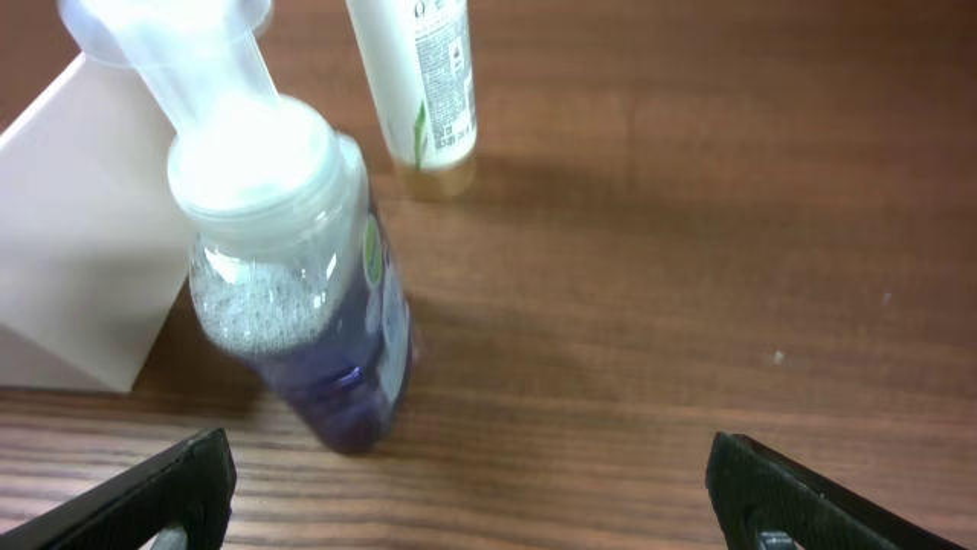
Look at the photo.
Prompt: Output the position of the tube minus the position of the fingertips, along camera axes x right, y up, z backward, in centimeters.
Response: (-3.0, 11.9, -12.6)

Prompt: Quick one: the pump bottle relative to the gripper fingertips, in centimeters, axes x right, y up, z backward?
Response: (-4.8, 3.4, -3.4)

